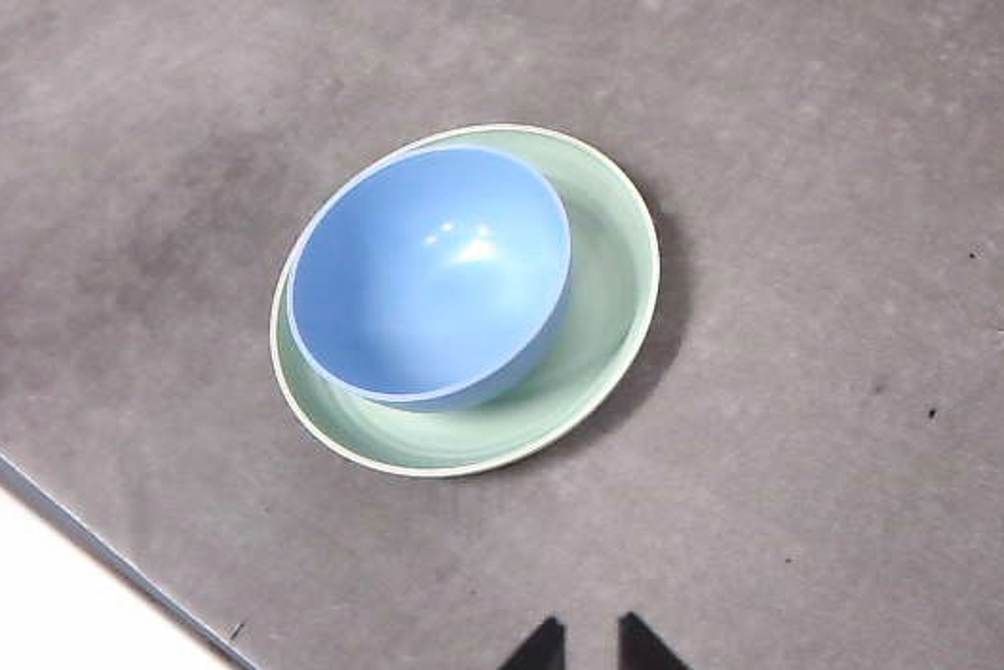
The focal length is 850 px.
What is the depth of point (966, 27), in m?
0.452
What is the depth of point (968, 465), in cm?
36.2
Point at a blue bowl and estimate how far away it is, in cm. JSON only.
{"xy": [426, 294], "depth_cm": 44.0}
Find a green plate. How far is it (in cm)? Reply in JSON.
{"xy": [617, 261], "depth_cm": 42.6}
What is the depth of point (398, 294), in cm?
43.8
